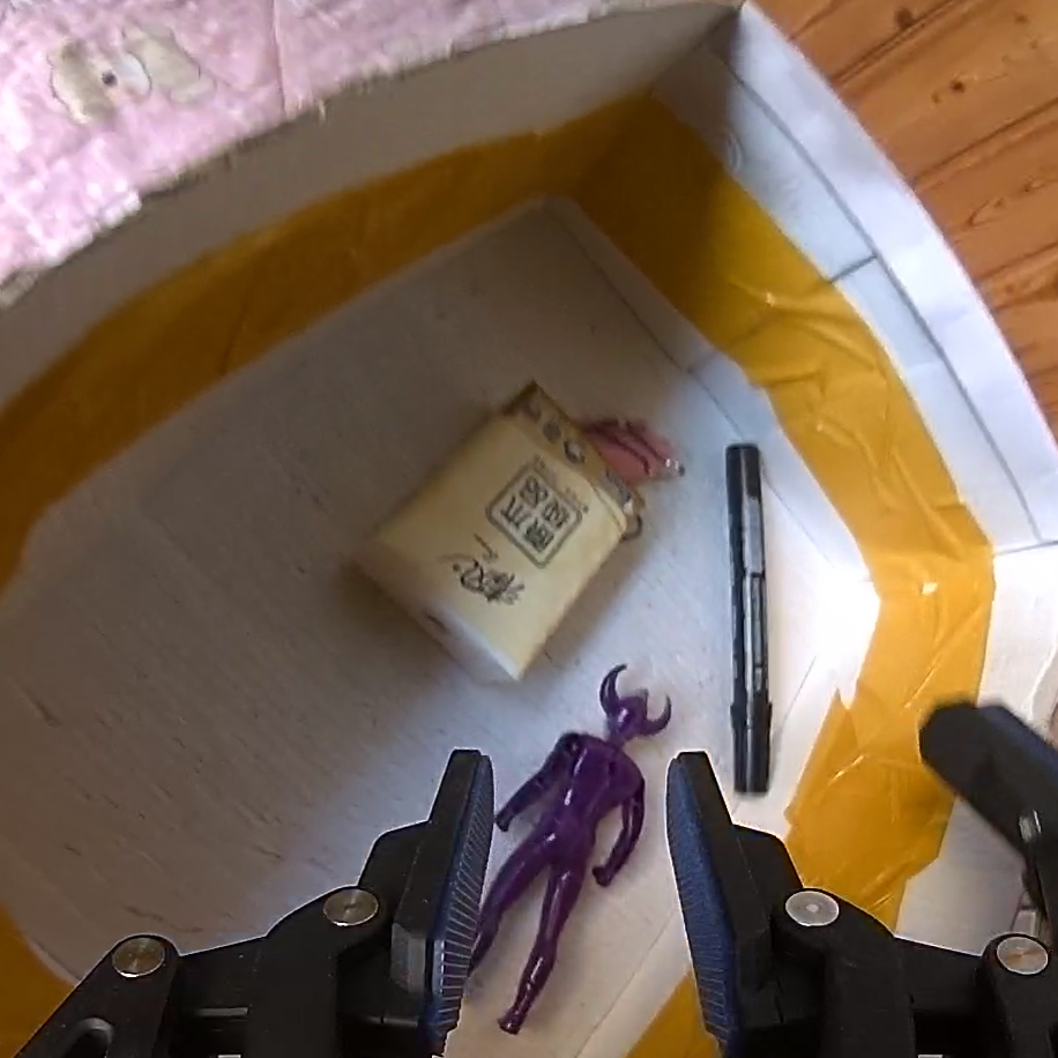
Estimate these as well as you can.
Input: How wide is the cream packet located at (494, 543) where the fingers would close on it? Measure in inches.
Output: 2.9 inches
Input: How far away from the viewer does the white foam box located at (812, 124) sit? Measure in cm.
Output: 17.2 centimeters
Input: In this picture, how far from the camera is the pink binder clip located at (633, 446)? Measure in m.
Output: 0.249 meters
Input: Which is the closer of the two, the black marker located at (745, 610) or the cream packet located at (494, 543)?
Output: the cream packet
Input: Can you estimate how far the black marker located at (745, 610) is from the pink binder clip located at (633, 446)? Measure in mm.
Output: 73 millimeters
